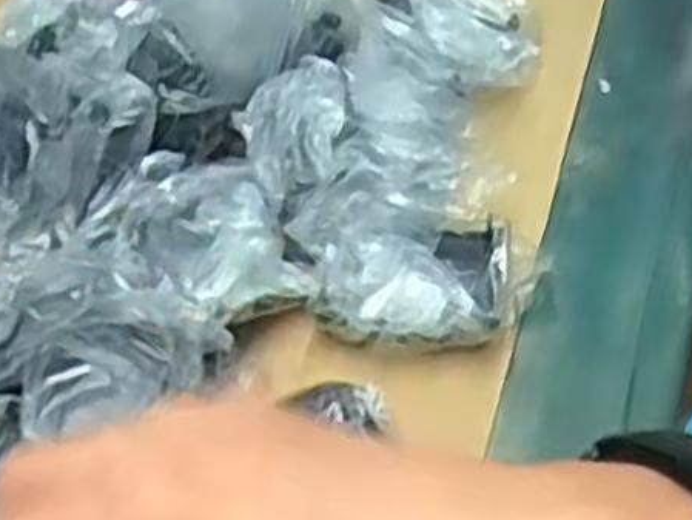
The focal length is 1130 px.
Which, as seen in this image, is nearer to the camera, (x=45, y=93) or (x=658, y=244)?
(x=45, y=93)

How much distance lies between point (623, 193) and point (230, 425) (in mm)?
271

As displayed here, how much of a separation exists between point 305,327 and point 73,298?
3.75 inches

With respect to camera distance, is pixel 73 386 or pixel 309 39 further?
pixel 309 39

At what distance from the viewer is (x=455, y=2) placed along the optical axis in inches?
18.87

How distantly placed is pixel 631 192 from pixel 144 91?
20.4 centimetres

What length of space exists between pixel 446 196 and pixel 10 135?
16.0 centimetres

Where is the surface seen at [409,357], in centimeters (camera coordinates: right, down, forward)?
(2.4, 3.6, 41.7)

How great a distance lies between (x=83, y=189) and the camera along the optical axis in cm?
41.6

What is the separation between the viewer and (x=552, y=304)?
1.473ft

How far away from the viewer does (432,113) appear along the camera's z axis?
421mm

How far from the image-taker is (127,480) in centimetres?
23.6

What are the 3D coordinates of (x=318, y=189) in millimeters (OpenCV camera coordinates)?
(-10, -26, 420)

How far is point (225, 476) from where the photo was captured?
0.237m

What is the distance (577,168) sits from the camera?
47.6 centimetres

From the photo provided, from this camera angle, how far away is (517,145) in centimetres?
48.4

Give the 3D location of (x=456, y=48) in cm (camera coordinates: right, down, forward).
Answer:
(4.7, -9.0, 47.7)

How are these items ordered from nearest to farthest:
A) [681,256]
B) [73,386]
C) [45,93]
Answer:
[73,386]
[45,93]
[681,256]

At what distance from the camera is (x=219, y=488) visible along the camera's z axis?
235 mm

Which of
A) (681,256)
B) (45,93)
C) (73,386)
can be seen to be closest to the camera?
(73,386)

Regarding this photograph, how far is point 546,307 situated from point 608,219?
0.161ft

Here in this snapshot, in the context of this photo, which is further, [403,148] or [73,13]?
[73,13]

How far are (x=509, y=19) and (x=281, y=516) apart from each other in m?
0.302
